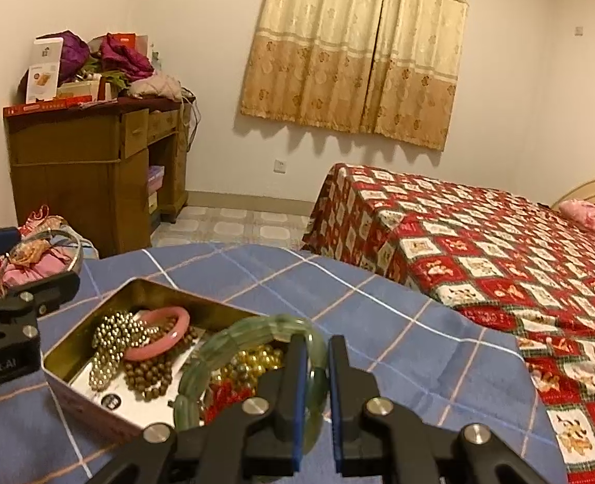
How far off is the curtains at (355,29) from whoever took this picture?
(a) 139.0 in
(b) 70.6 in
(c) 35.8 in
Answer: (b) 70.6 in
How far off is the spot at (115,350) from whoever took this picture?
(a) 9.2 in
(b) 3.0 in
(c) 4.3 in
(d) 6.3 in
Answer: (a) 9.2 in
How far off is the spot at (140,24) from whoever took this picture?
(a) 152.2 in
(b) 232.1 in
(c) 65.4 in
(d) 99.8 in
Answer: (c) 65.4 in
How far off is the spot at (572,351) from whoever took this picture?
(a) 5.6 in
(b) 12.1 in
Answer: (b) 12.1 in
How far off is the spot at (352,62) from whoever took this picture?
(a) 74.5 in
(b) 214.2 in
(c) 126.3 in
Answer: (a) 74.5 in
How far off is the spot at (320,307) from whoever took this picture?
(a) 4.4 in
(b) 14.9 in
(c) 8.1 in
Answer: (b) 14.9 in
